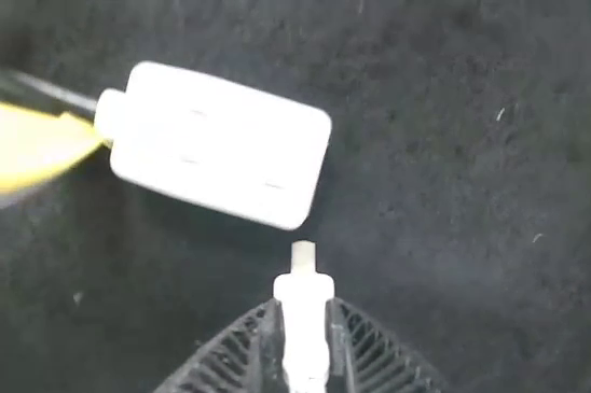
Prompt: Along its longest axis, how long is the white plug located at (x=207, y=140) (inches)? Number only.
Response: 2.3

Prompt: Judging by the image, how wide do you think the white plug located at (x=207, y=140) is (inches)? Number only.
Response: 1.2

Prompt: Tell which is farther away: the white plug located at (x=207, y=140) or the black cloth.
Response: black cloth

